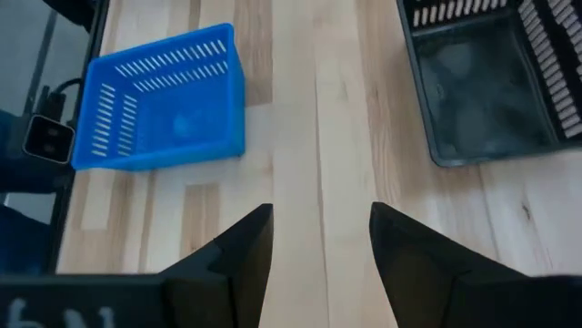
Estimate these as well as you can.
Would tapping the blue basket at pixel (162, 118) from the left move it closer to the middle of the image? yes
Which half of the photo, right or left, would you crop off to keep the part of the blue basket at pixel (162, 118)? right
